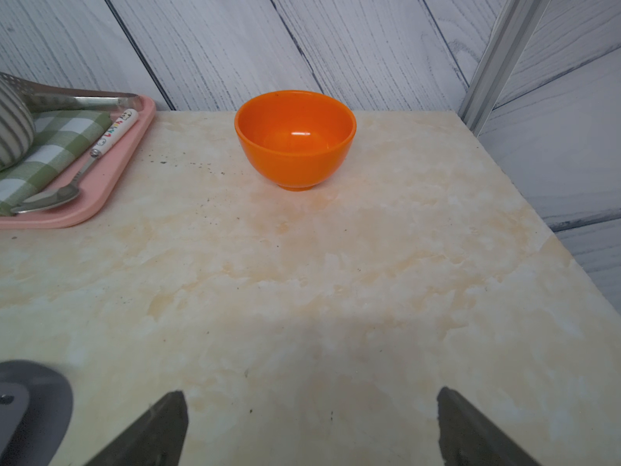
[request] What about the spoon located at column 50, row 198, within 160mm of the jaw tips?
[reply] no
